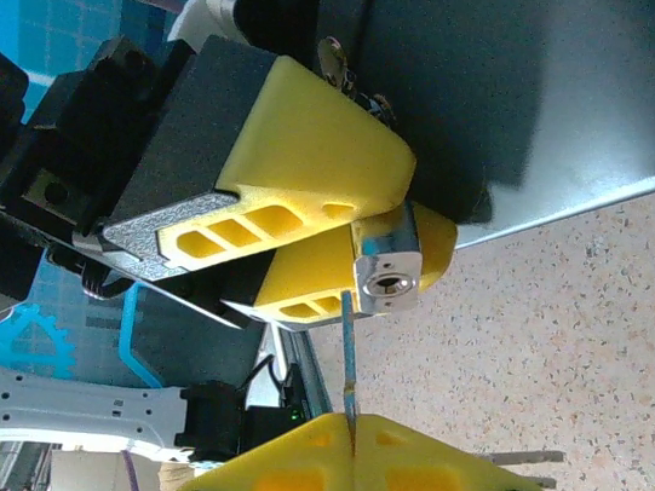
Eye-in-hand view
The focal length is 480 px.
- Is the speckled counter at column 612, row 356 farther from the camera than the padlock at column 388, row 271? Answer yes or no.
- Yes
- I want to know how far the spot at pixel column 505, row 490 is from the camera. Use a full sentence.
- The picture puts the spot at pixel column 505, row 490 at a depth of 0.060m.
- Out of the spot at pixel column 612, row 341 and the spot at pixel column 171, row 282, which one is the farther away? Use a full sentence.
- Of the spot at pixel column 612, row 341 and the spot at pixel column 171, row 282, the one sitting further away is the spot at pixel column 612, row 341.
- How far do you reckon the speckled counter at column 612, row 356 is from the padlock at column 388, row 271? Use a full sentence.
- The actual distance between the speckled counter at column 612, row 356 and the padlock at column 388, row 271 is close to 0.147m.
